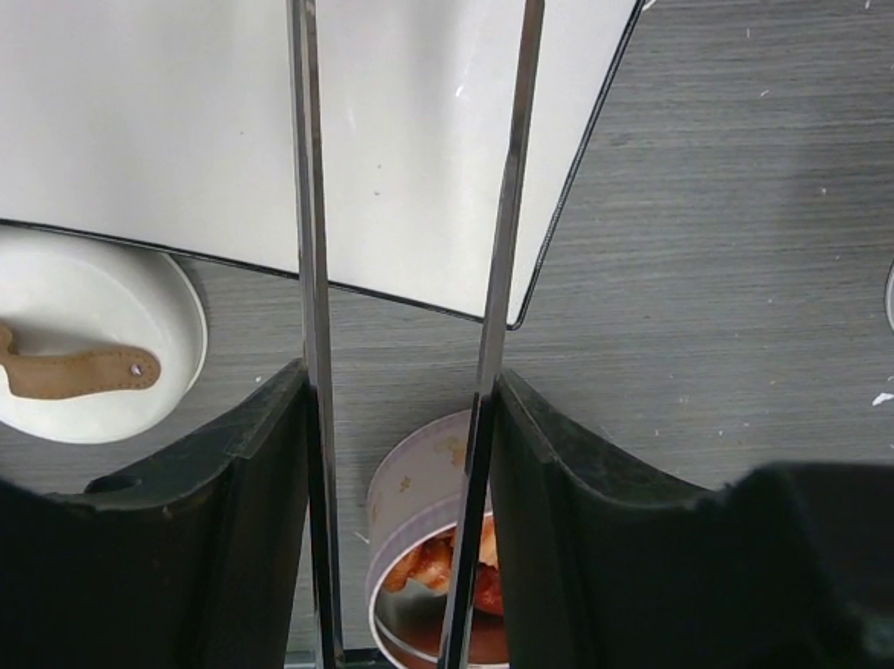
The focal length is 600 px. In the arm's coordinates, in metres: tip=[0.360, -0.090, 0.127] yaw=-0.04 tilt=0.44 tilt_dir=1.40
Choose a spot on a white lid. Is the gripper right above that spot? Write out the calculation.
White lid: at (72, 294)
Where the gripper would land: (386, 246)
Error right in the image ≈ -0.122 m
Error up in the image ≈ -0.016 m
Image right, in the arm's axes = (cos(yaw), sin(yaw)) = (cos(-0.04), sin(-0.04)) = (0.999, -0.040)
Image up, in the arm's axes = (-sin(yaw), cos(yaw)) = (0.040, 0.999)
Move = error right × image right + error up × image up = -0.122 × (0.999, -0.040) + (-0.016) × (0.040, 0.999) = (-0.123, -0.011) m
Target = tip + move = (0.360, -0.090) + (-0.123, -0.011) = (0.237, -0.101) m
Length of the move = √((-0.123)² + (-0.011)²) = 0.123 m
Lined up (within 0.02 m)? 0.123 ≥ 0.02, so no
